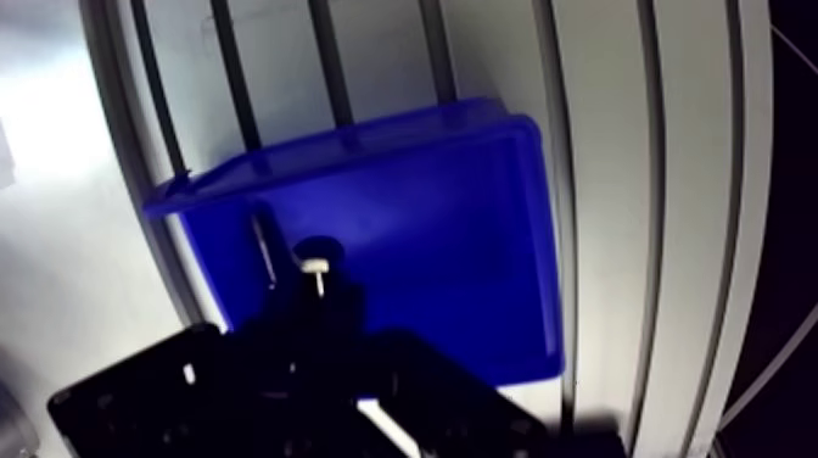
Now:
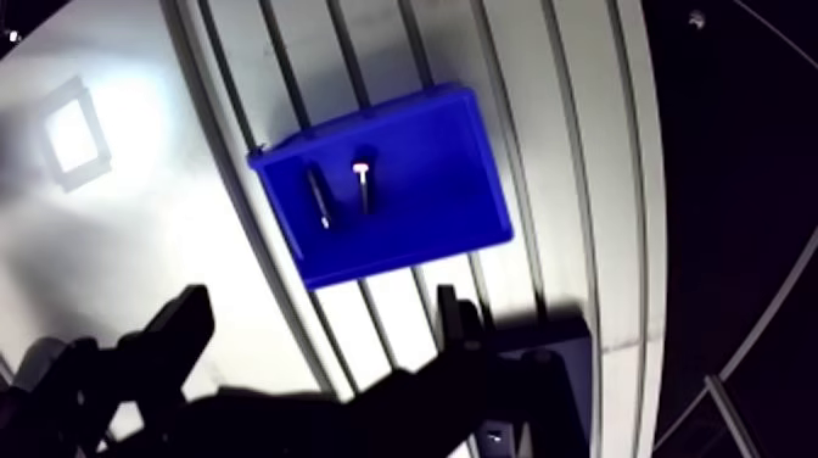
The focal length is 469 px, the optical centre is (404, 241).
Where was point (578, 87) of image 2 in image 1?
[675, 129]
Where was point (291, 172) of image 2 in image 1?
[226, 215]
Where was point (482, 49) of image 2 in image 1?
[540, 51]
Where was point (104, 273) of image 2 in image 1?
[16, 303]
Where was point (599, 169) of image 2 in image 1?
[681, 252]
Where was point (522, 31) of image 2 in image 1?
[605, 30]
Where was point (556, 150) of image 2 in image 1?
[629, 220]
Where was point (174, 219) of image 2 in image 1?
[83, 256]
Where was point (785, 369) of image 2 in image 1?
[783, 425]
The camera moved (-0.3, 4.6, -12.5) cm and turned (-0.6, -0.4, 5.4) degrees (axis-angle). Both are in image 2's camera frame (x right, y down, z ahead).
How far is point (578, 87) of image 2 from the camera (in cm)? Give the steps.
In image 1: (675, 129)
Lens distortion: too large to triangulate
Depth by eye ≈ 31.8 cm
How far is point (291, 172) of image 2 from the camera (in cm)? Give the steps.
In image 1: (226, 215)
Lens distortion: too large to triangulate
Depth by eye ≈ 35.0 cm
